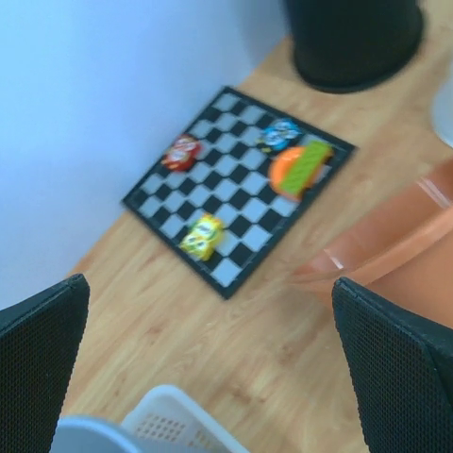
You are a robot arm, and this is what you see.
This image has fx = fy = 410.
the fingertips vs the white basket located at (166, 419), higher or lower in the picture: higher
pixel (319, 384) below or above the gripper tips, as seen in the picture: below
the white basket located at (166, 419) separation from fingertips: 44.2 centimetres
